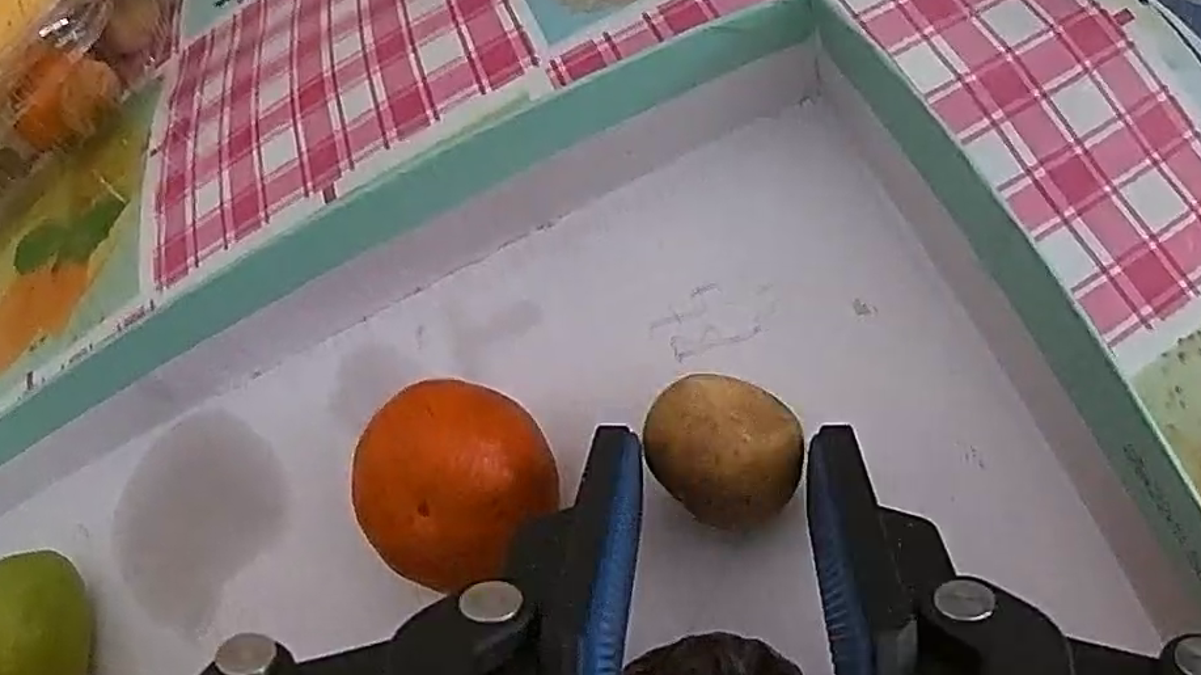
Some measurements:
**If the orange at (455, 464) and the small round brown fruit at (723, 446) exchange spots in this image, where does the small round brown fruit at (723, 446) sit relative to the orange at (455, 464), left or right?**
left

**If the small round brown fruit at (723, 446) were in the middle of the frame, which direction, left or right, would the camera turn to put the orange at (455, 464) there instead?**
left

